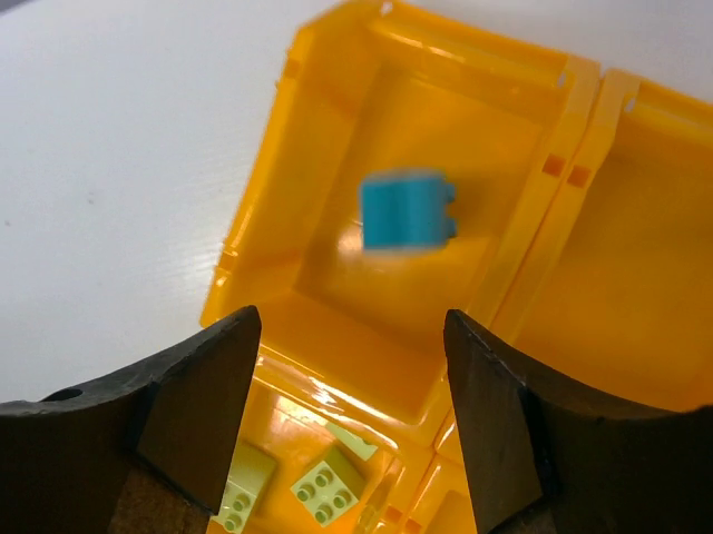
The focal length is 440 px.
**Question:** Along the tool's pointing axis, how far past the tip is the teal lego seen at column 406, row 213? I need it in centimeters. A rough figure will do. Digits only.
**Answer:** 5

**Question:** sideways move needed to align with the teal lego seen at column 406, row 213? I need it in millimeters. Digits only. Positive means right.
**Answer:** 22

